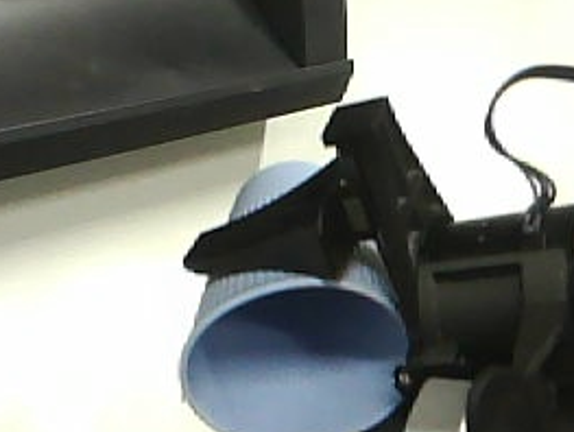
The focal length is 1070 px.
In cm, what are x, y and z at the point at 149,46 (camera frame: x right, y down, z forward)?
(-6.8, -8.3, 53.5)

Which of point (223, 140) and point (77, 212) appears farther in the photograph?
point (223, 140)

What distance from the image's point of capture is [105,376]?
1.945 feet

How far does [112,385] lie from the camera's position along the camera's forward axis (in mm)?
596

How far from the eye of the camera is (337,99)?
0.597 m

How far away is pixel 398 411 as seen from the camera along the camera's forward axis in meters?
0.414

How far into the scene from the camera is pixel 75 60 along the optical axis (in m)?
0.508

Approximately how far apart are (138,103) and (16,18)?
0.216 ft

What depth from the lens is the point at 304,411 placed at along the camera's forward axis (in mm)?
420

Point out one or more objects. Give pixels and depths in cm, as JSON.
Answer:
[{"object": "tilted light-blue plastic cup", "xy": [289, 354], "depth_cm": 43.1}]

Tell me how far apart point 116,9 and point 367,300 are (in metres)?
0.208

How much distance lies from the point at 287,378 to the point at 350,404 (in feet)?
0.092

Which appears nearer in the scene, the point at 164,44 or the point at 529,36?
the point at 164,44

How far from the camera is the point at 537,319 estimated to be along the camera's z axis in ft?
1.083

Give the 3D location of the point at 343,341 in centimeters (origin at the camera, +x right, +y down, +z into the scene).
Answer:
(2.3, 5.1, 43.0)

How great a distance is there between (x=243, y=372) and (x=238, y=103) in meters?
0.174

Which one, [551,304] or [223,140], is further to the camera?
[223,140]

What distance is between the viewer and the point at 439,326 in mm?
354
